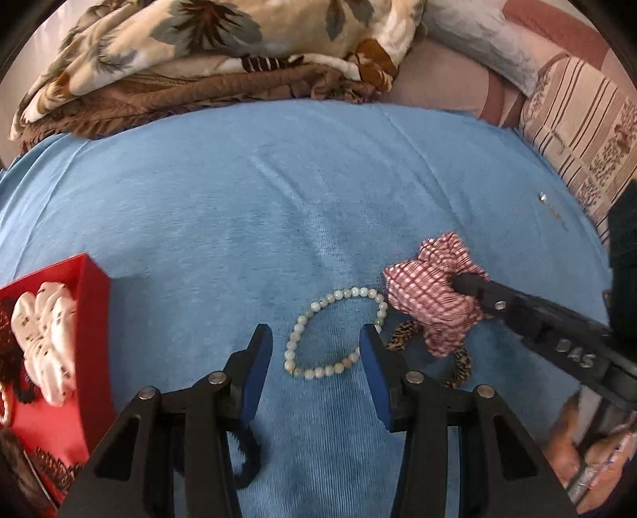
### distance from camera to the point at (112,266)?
I'd say 139mm.

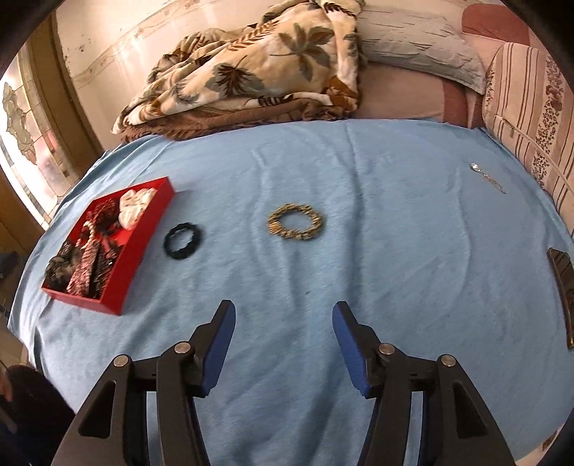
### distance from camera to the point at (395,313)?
I'd say 163mm.

